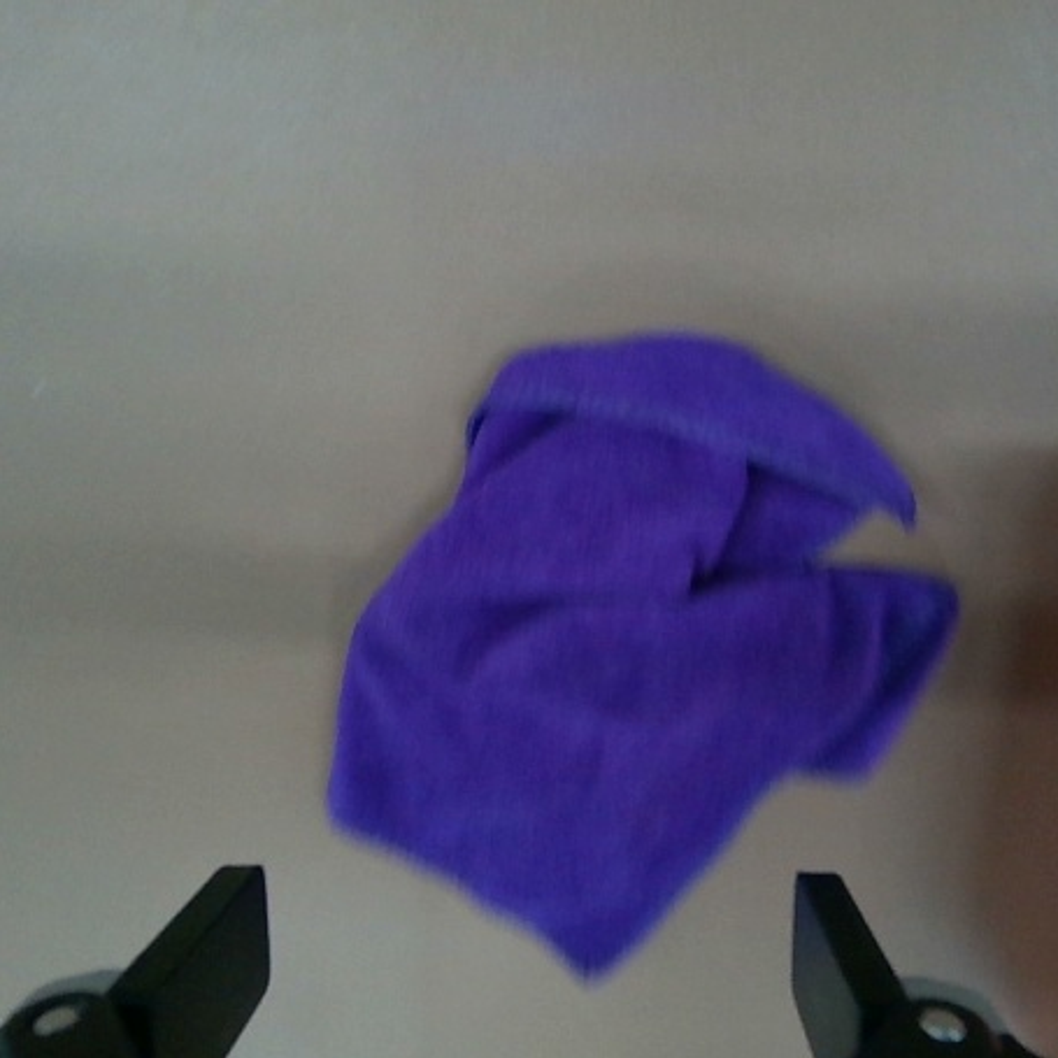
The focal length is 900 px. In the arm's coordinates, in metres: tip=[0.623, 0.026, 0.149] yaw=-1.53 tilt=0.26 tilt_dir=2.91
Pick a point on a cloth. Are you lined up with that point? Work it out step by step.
Cloth: at (617, 645)
Where the gripper would land: (586, 617)
Gap right in the picture ≈ 0.010 m
Gap up in the picture ≈ -0.009 m
Picture right, in the arm's axes = (cos(yaw), sin(yaw)) = (cos(-1.53), sin(-1.53)) = (0.041, -0.999)
Picture up, in the arm's axes = (-sin(yaw), cos(yaw)) = (0.999, 0.041)
Move = gap right × picture right + gap up × picture up = 0.010 × (0.041, -0.999) + (-0.009) × (0.999, 0.041) = (-0.009, -0.010) m
New position = tip + move = (0.623, 0.026) + (-0.009, -0.010) = (0.614, 0.016) m
Distance to move = √((-0.009)² + (-0.010)²) = 0.013 m
Lined up (within 0.02 m)? 0.013 < 0.02, so yes
